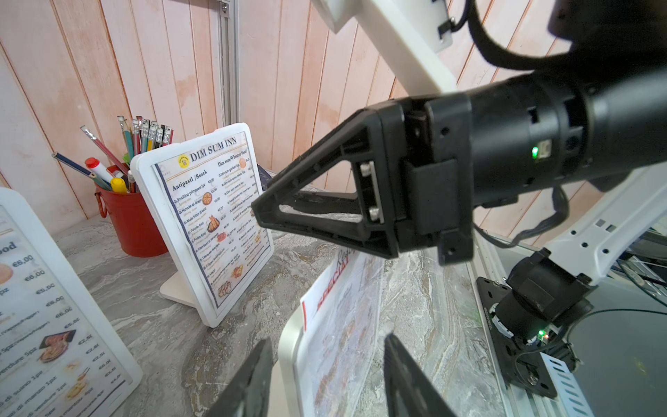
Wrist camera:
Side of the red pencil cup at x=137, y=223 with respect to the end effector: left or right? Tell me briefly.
Relative to the gripper, the red pencil cup at x=137, y=223 is on the left.
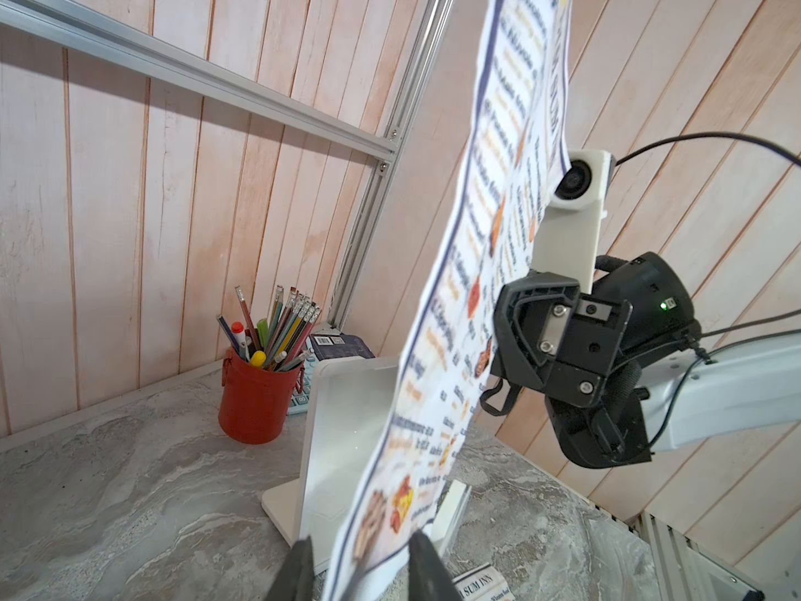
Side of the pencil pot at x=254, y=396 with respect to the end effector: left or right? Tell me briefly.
Relative to the gripper, the pencil pot at x=254, y=396 is on the left.
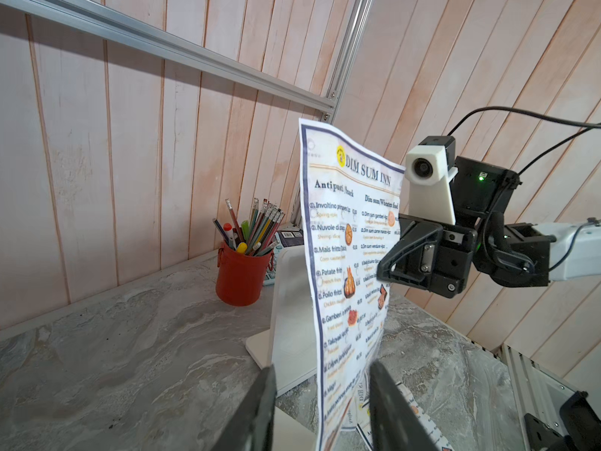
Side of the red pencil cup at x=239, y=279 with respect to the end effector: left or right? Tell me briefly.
Relative to the gripper, the red pencil cup at x=239, y=279 is on the left.
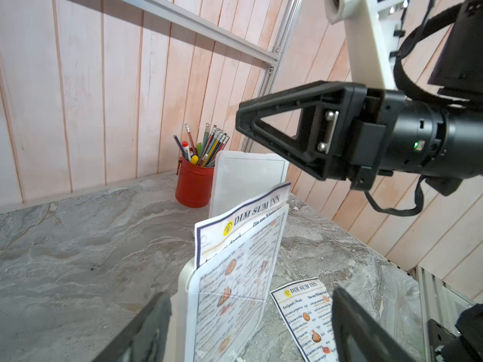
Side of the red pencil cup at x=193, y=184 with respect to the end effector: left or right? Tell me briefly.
Relative to the gripper, the red pencil cup at x=193, y=184 is on the left.
